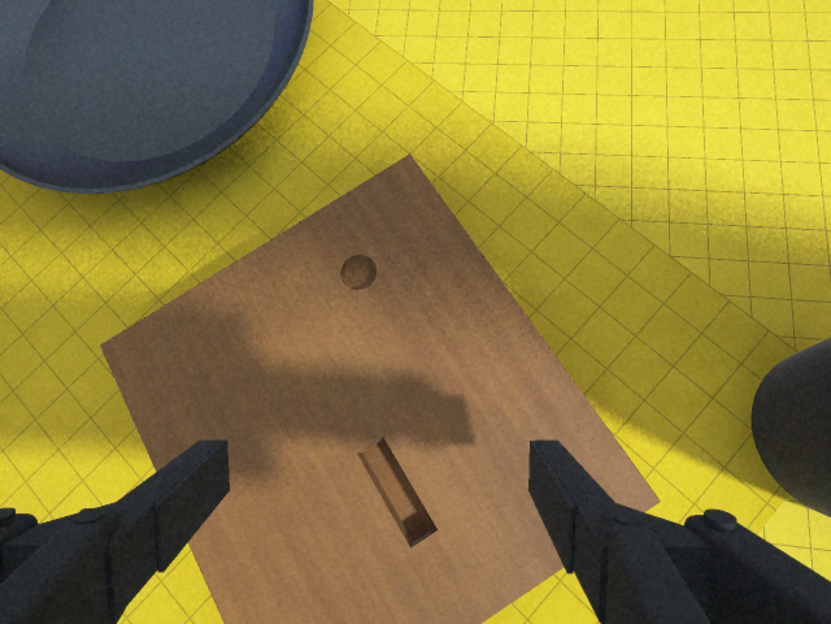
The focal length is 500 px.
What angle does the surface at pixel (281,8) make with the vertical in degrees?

roughly 64 degrees

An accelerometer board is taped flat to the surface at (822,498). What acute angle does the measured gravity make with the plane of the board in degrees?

roughly 6 degrees

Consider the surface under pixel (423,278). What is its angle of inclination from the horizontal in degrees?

roughly 0 degrees

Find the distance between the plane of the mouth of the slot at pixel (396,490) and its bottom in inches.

roughly 0.3 inches

